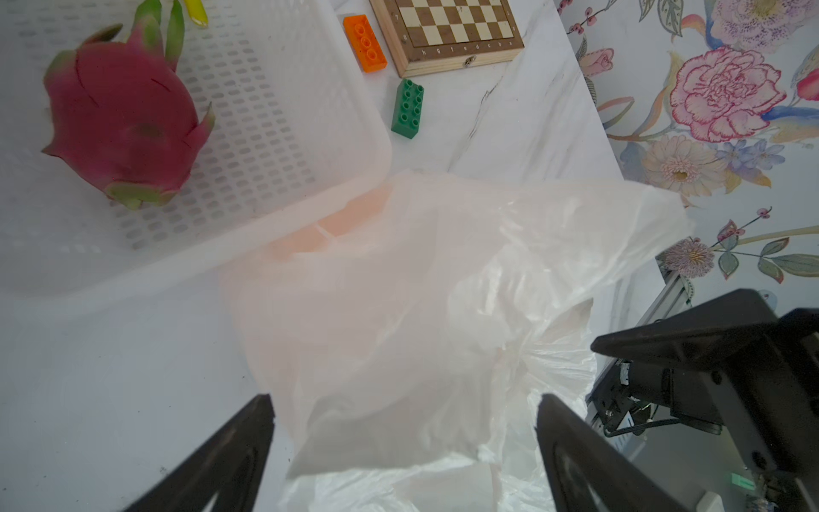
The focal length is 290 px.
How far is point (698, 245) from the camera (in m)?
0.622
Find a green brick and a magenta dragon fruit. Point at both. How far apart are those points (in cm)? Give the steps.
Green brick: pixel (408, 109), depth ≈ 36.8 cm
Magenta dragon fruit: pixel (120, 120), depth ≈ 18.6 cm
Offset in the image plane ≈ 20.9 cm
Depth offset = 36.8 - 18.6 = 18.2 cm
Total distance = √(offset in the image plane² + depth offset²) = √(20.9² + 18.2²) = 27.7 cm
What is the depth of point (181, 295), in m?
0.261
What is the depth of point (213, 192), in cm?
27.6
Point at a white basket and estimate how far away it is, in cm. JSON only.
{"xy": [284, 132], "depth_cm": 31.2}
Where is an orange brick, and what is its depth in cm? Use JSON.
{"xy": [365, 43], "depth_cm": 36.9}
